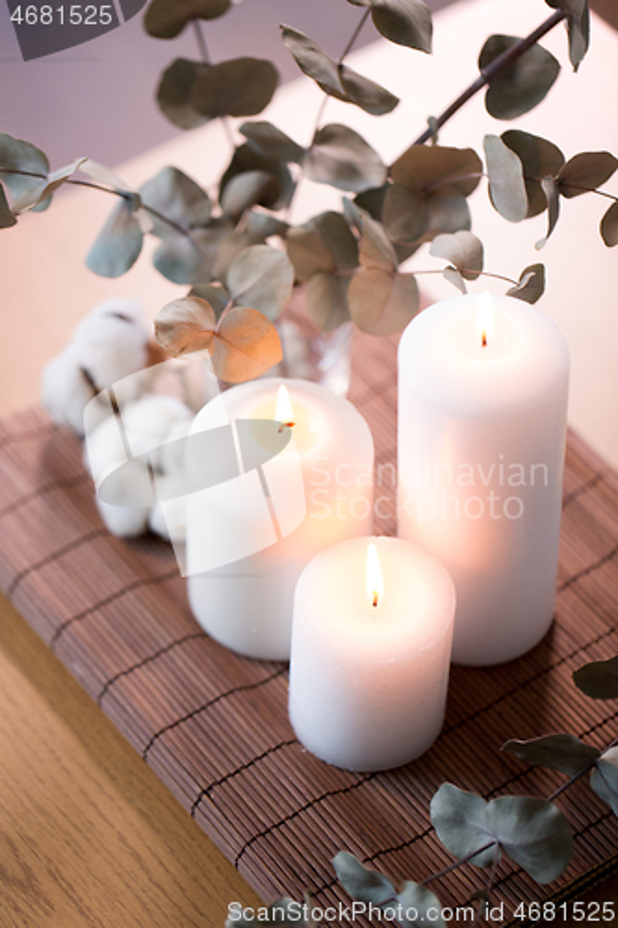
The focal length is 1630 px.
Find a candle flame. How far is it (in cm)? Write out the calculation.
Location: (373, 576)
Endpoints: (372, 544), (375, 604)
Apparent span = sqrt((375 - 372)^2 + (604 - 544)^2) = 60 px
Actual span: about 2.3 cm
Distance = focal length * actual span / apparent span = 1630 * 2.3 / 60 = 62.5 cm
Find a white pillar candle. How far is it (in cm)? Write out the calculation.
Location: (485, 464)
Endpoints: (474, 297), (500, 661)
Apparent span = sqrt((500 - 474)^2 + (661 - 297)^2) = 365 px
Actual span: about 14.4 cm
Distance = focal length * actual span / apparent span = 1630 * 14.4 / 365 = 64.3 cm
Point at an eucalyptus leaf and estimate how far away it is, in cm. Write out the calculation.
Location: (336, 75)
Endpoints: (281, 28), (388, 112)
Apparent span = sqrt((388 - 281)^2 + (112 - 28)^2) = 136 px
Actual span: about 5.5 cm
Distance = focal length * actual span / apparent span = 1630 * 5.5 / 136 = 65.9 cm
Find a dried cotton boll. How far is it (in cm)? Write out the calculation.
Location: (69, 390)
Endpoints: (60, 353), (82, 435)
Apparent span = sqrt((82 - 60)^2 + (435 - 353)^2) = 85 px
Actual span: about 4.1 cm
Distance = focal length * actual span / apparent span = 1630 * 4.1 / 85 = 78.6 cm
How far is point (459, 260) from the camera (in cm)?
65.0
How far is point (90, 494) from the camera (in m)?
0.783
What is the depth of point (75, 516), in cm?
77.2
